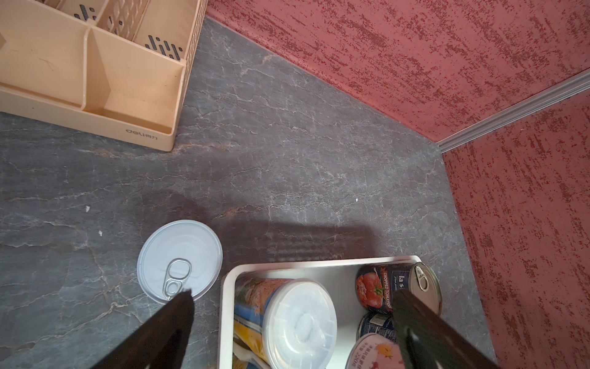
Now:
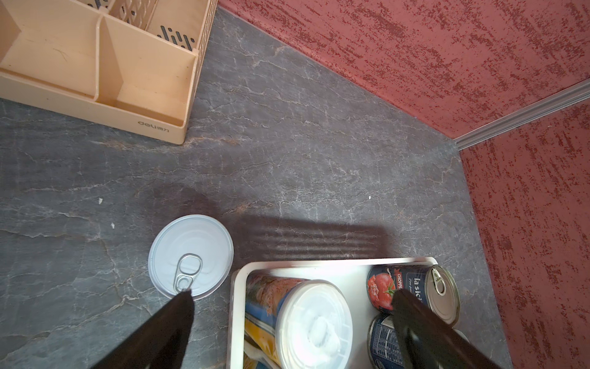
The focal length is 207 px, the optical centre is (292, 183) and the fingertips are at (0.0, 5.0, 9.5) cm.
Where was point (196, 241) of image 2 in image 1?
[186, 246]
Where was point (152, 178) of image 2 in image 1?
[141, 185]
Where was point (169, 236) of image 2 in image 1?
[158, 241]
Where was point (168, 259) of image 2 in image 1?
[157, 265]
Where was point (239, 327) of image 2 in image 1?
[228, 329]
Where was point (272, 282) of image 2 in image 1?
[260, 283]
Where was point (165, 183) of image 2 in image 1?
[154, 190]
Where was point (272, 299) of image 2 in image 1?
[260, 298]
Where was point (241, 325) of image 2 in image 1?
[230, 326]
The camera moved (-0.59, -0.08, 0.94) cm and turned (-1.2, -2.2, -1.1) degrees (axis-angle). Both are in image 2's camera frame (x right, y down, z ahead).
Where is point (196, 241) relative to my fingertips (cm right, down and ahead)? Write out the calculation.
Same point in image 1: (186, 246)
Lens distortion: small
Corrected for the turn = (186, 246) rotated by (1.2, 2.2, 1.1) degrees = (195, 238)
Disparity in y = 238 − 241 = -3 px, too small to triangulate
Estimated depth ≈ 20.8 cm
Right of the camera ≈ -9.6 cm
Down from the camera ≈ 5.5 cm
From the fingertips = (right, down, depth) − fingertips = (-9.6, 5.5, 20.8) − (0.0, 5.0, 9.5) = (-9.6, 0.5, 11.3) cm
Between the fingers? no
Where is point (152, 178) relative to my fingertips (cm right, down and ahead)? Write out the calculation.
Same point in image 1: (141, 185)
Lens distortion: small
Corrected for the turn = (141, 185) rotated by (1.2, 2.2, 1.1) degrees = (153, 178)
Disparity in x = 153 − 152 = 1 px, too small to triangulate
Estimated depth ≈ 25.7 cm
Right of the camera = (x − centre x) × depth ÷ focal length = (152 − 292) × 25.7 ÷ 207 = -17.4 cm
Down from the camera = (y − centre y) × depth ÷ focal length = (178 − 183) × 25.7 ÷ 207 = -0.6 cm
From the fingertips = (right, down, depth) − fingertips = (-17.4, -0.6, 25.7) − (0.0, 5.0, 9.5) = (-17.4, -5.6, 16.2) cm
Between the fingers? no
